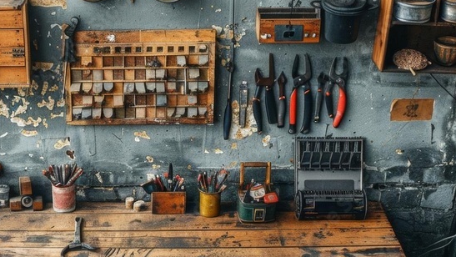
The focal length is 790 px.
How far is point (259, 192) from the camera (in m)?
4.008
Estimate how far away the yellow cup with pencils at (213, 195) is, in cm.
407.8
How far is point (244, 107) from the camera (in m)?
4.059
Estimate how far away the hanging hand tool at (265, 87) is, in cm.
401.2
